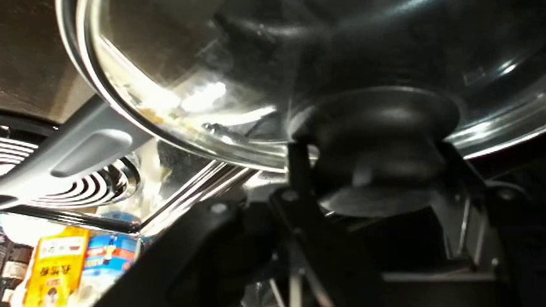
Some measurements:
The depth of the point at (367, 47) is 15.6 centimeters.
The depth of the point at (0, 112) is 42.1 centimeters.
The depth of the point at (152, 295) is 9.1 centimeters.
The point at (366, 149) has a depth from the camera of 15.5 centimeters.
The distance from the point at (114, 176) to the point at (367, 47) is 43.3 centimeters.
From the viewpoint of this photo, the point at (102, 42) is 14.7 centimeters away.
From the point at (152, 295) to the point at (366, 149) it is 8.8 centimeters.
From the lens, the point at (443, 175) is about 15.2 centimeters away.
